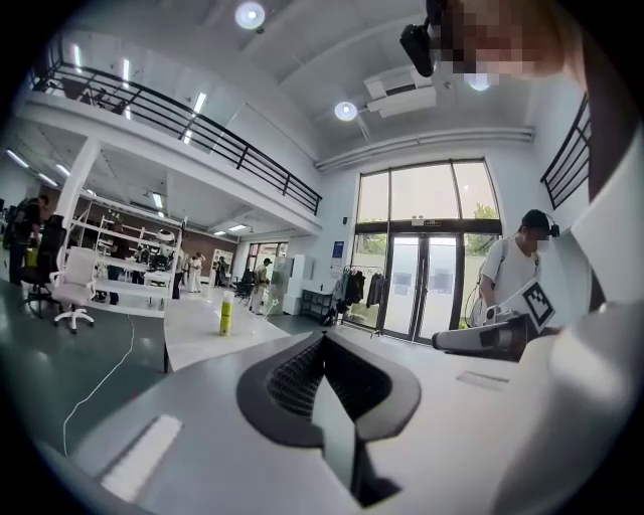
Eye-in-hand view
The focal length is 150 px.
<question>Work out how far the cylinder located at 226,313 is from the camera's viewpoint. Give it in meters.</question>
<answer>0.70 m</answer>
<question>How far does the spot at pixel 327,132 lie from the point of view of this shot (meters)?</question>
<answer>4.08 m</answer>
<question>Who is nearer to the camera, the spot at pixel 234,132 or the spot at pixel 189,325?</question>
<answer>the spot at pixel 189,325</answer>
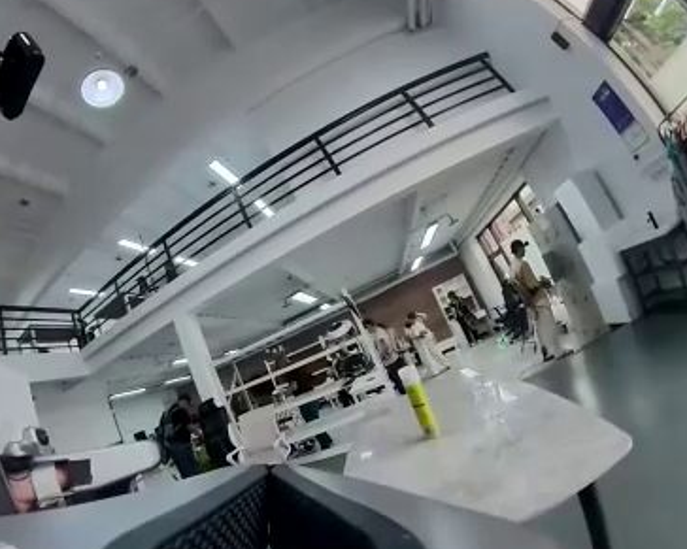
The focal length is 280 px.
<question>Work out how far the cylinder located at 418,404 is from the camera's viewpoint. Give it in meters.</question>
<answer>0.84 m</answer>
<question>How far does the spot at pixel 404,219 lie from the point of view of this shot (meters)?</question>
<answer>4.83 m</answer>
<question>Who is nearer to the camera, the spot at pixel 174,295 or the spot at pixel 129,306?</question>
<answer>the spot at pixel 174,295</answer>
